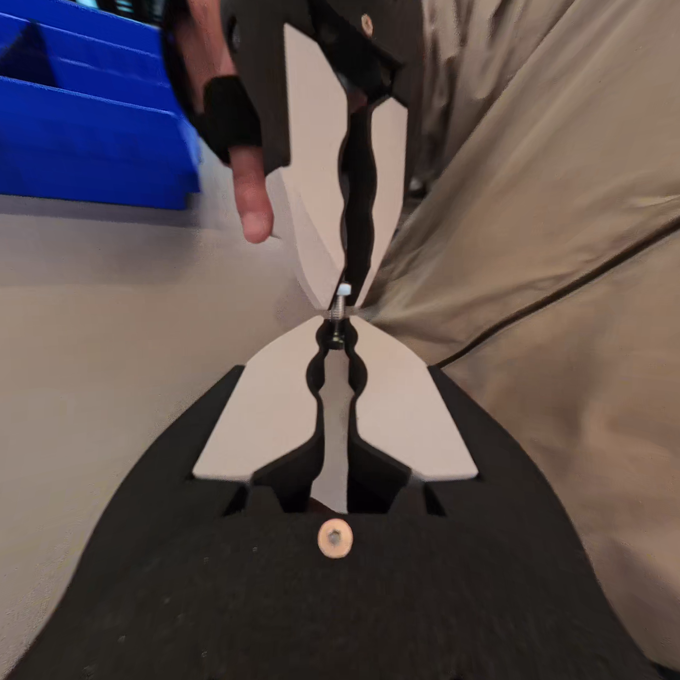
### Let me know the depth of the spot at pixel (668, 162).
approximately 7.2 in

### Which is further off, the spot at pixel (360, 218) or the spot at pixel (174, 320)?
the spot at pixel (174, 320)

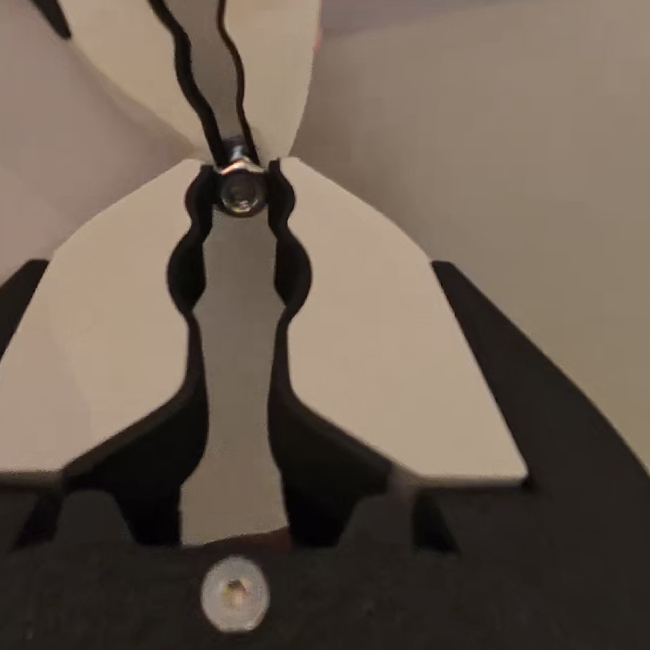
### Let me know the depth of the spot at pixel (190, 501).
approximately 9.3 in

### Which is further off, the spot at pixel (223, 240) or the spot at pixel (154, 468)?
the spot at pixel (223, 240)

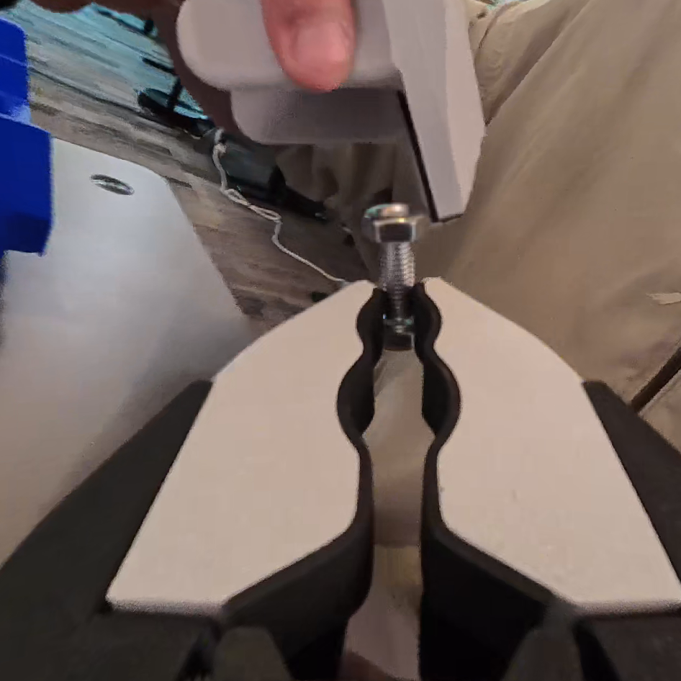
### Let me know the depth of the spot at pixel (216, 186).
approximately 122.6 in

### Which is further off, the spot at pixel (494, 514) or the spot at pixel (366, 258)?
the spot at pixel (366, 258)

